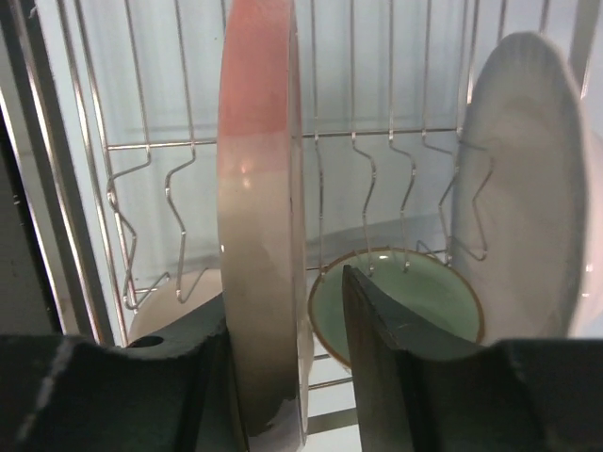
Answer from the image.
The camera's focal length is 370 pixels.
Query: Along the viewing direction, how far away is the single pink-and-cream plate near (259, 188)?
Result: Depth: 75mm.
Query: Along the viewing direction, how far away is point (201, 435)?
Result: Depth: 67mm.
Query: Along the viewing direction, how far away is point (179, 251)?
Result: Depth: 305mm.
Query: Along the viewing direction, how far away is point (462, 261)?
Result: Depth: 299mm.
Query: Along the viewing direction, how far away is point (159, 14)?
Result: Depth: 258mm.
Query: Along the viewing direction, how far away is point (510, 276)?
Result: Depth: 227mm.
